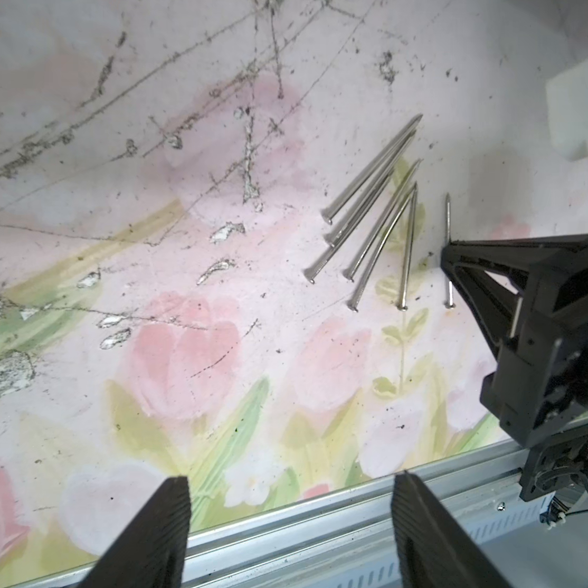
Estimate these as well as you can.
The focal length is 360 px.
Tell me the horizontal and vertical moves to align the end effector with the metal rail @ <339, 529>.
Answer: Right 0.04m / down 0.20m.
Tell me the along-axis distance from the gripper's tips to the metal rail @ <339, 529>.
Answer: 0.12m.
